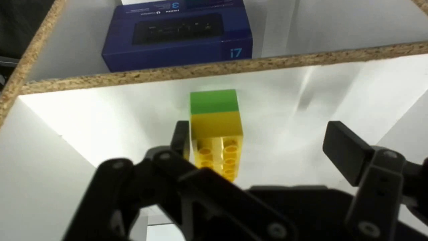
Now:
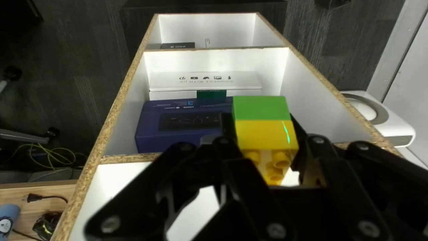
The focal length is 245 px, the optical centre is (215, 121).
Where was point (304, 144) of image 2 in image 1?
on the gripper
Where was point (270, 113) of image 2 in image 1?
moved
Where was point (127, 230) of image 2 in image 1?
on the gripper
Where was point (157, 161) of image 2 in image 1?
on the gripper
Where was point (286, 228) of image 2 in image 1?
on the gripper
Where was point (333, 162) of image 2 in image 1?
on the gripper
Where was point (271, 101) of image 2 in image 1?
moved
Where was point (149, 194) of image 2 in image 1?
on the gripper
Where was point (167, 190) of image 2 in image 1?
on the gripper
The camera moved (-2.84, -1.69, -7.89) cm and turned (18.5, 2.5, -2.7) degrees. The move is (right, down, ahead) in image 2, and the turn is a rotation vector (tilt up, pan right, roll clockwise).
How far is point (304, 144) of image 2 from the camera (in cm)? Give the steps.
Same point in image 1: it moves with the camera, so can't triangulate
Depth by eye ≈ 12.9 cm
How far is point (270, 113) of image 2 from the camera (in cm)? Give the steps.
Same point in image 1: it moved, so can't triangulate
Depth by eye ≈ 15.1 cm
